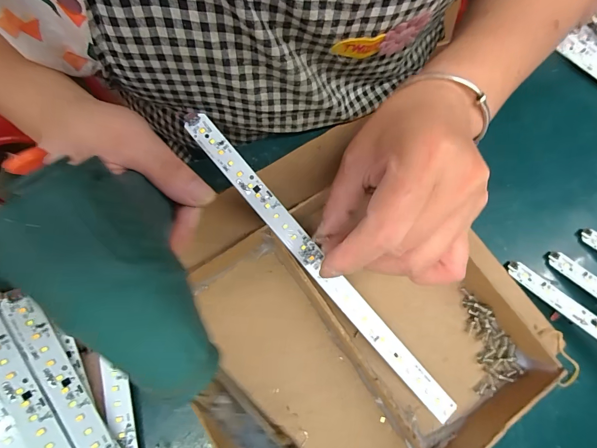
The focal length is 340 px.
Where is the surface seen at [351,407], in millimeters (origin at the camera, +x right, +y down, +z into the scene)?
(39, 135, 248)

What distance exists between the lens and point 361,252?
15.5 centimetres

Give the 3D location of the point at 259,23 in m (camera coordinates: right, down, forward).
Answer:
(-0.023, -0.117, 0.197)

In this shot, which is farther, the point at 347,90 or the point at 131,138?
the point at 347,90

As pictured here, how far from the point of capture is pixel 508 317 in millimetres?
252

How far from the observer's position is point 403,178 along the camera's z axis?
0.15 m

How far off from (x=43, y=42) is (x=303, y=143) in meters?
0.20

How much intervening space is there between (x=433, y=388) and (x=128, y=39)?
1.008ft

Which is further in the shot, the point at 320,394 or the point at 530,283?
the point at 530,283

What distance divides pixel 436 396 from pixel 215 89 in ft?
0.90

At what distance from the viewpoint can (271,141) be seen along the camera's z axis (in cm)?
30.6

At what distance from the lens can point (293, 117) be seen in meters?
0.28

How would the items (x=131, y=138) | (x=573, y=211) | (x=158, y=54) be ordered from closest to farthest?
(x=131, y=138), (x=158, y=54), (x=573, y=211)

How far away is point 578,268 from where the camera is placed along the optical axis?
282mm

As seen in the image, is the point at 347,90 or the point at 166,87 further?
the point at 347,90

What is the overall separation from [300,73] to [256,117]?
52mm

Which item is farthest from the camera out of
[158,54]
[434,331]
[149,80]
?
[434,331]

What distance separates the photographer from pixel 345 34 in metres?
0.22

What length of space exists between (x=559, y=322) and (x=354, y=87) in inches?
10.08

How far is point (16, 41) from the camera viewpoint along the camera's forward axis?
8.26 inches

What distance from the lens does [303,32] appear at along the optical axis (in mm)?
216

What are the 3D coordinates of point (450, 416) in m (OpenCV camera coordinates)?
(0.111, 0.141, 0.247)

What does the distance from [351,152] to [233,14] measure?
105mm
